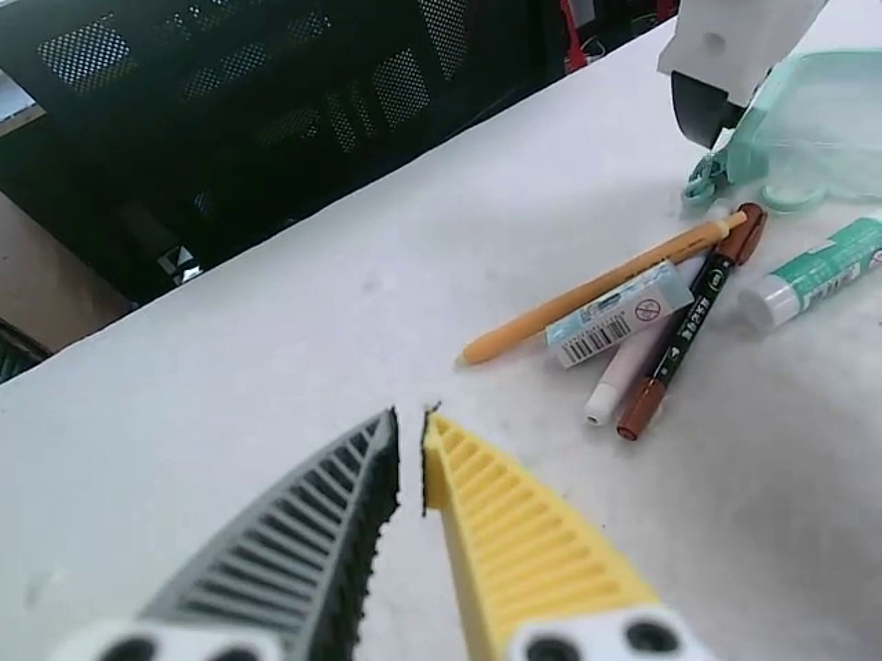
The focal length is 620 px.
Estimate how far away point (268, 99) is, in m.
0.525
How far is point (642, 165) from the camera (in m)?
0.360
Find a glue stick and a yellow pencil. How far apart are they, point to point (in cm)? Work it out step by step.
Glue stick: at (812, 269), depth ≈ 23.4 cm
Yellow pencil: at (591, 292), depth ≈ 27.8 cm
Difference in the image plane ≈ 7.2 cm
Depth difference = 27.8 - 23.4 = 4.4 cm
Total distance = √(difference in the image plane² + depth difference²) = √(7.2² + 4.4²) = 8.4 cm
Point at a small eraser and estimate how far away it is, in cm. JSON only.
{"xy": [620, 317], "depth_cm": 25.0}
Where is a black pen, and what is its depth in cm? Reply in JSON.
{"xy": [682, 338], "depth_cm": 24.6}
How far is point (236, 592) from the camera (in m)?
0.085
